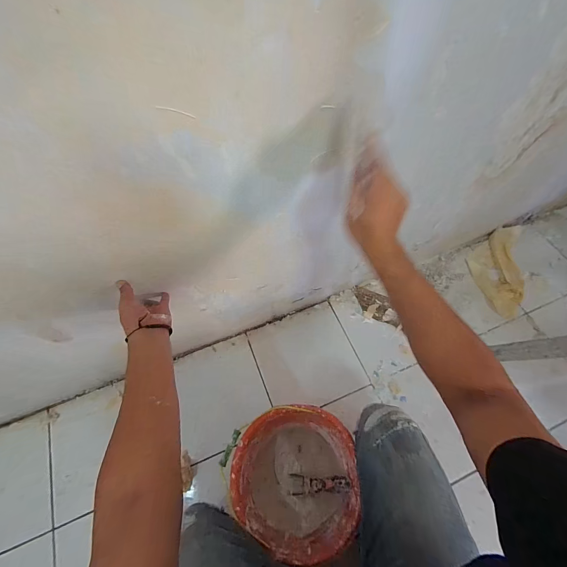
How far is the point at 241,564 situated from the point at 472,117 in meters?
0.843

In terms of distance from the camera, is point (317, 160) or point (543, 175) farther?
point (543, 175)

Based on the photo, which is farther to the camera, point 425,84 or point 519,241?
point 519,241

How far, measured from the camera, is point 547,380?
0.827 metres

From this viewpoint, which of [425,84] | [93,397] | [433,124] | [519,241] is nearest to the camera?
[425,84]

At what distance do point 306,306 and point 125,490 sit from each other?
2.234 ft

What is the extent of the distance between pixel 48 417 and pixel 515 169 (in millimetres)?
1322

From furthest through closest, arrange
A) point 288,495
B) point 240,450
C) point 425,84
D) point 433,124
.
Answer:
point 288,495
point 240,450
point 433,124
point 425,84

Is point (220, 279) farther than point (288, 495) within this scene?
No

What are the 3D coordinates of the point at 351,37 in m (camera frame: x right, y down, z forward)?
(0.074, -0.269, 0.322)

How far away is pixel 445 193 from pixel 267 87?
535 mm

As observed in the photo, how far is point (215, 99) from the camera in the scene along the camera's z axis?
32.3 cm

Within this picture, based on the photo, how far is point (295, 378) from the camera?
31.28 inches

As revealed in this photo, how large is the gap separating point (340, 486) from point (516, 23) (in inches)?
32.33

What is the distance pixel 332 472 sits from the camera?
0.694 meters

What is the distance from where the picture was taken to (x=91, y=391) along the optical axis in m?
0.779

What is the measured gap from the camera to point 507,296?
0.900m

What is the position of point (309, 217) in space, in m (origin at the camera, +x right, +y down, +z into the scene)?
(0.048, -0.124, 0.554)

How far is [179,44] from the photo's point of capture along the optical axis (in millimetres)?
272

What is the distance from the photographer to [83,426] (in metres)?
0.747

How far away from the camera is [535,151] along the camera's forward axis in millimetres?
666

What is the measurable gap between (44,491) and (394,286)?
94.5 cm

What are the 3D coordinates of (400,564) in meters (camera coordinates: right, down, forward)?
(0.177, 0.426, 0.432)
